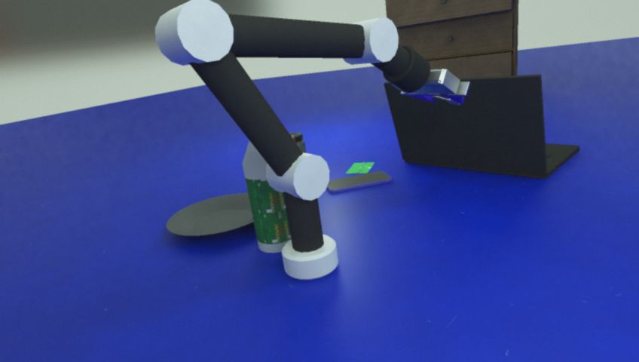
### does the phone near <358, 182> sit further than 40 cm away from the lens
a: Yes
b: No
a: Yes

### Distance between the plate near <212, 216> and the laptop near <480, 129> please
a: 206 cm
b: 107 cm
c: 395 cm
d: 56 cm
d: 56 cm

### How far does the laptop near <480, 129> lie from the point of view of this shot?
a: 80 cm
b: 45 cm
a: 80 cm

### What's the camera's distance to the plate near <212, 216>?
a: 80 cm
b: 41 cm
a: 80 cm

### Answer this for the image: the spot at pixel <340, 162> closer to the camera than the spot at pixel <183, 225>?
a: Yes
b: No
b: No

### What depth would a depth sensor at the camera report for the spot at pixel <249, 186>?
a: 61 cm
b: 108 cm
a: 61 cm

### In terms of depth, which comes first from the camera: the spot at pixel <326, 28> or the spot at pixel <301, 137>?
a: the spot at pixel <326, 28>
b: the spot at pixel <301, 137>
a: the spot at pixel <326, 28>

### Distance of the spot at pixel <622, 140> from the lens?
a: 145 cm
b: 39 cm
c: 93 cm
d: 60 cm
c: 93 cm

